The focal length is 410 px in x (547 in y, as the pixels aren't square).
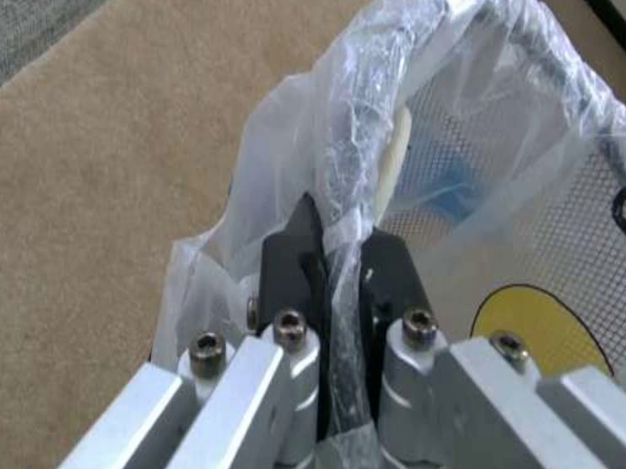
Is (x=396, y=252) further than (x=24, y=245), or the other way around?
(x=24, y=245)

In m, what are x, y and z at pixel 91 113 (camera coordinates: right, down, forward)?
(-0.249, -0.102, 0.441)

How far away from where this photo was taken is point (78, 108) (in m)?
0.436

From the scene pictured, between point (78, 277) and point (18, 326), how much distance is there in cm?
5.9

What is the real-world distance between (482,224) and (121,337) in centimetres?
33.0

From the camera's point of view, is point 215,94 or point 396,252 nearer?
point 396,252

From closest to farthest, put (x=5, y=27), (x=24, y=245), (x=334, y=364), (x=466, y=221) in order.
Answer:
(x=334, y=364)
(x=466, y=221)
(x=24, y=245)
(x=5, y=27)

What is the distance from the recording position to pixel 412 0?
0.132 metres

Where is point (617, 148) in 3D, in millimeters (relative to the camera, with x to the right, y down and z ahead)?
(140, -30, 193)

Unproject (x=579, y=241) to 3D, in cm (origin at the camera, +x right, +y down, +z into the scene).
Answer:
(13.8, 0.3, 21.7)

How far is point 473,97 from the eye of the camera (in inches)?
7.60

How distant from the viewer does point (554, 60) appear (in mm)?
178

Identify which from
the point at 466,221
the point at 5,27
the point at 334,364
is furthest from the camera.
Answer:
the point at 5,27

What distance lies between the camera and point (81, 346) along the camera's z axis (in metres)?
0.366

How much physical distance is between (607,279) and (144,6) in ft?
1.778

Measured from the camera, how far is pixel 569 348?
22.9cm

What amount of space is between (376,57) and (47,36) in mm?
477

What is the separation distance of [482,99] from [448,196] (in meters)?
0.047

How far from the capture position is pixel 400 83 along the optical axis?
0.128 metres

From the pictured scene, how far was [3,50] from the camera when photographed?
0.416 metres

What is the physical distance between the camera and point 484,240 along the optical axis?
238mm

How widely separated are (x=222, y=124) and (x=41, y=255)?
24.1cm

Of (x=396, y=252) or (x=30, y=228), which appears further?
(x=30, y=228)
